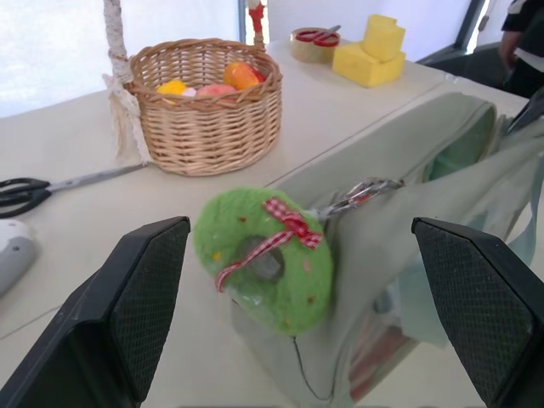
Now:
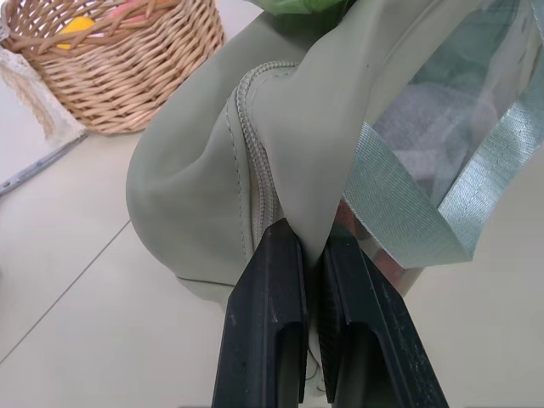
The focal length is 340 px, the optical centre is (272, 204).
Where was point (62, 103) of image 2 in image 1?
[145, 137]
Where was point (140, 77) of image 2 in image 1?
[213, 139]
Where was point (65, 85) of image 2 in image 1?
[155, 126]
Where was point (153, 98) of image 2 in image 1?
[215, 156]
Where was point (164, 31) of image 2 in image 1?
[244, 114]
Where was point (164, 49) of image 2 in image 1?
[238, 126]
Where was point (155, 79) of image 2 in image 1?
[223, 144]
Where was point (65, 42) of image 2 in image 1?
[172, 99]
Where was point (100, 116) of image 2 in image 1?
[167, 155]
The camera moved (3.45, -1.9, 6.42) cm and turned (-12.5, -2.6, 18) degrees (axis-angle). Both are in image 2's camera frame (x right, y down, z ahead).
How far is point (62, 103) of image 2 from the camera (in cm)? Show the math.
In image 1: (145, 137)
Lens distortion: small
Without the rotation = (145, 137) rotated by (12.5, 2.6, -18) degrees = (129, 102)
Parallax in x = 129 − 62 = 67 px
Pixels from centre = 129 − 272 = -143 px
Depth = (focal length × move right − pixels from centre × move ahead) ÷ parallax = (340 × 3.45 − (-143) × 6.42) ÷ 67 = (1173 − (-918.06)) ÷ 67 = 2091.06 ÷ 67 = 31.2 cm
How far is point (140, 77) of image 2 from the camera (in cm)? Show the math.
In image 1: (213, 139)
Lens distortion: small
Without the rotation = (213, 139) rotated by (12.5, 2.6, -18) degrees = (195, 81)
Parallax in x = 195 − 140 = 55 px
Pixels from centre = 195 − 272 = -77 px
Depth = (focal length × move right − pixels from centre × move ahead) ÷ parallax = (340 × 3.45 − (-77) × 6.42) ÷ 55 = (1173 − (-494.34)) ÷ 55 = 1667.34 ÷ 55 = 30.3 cm
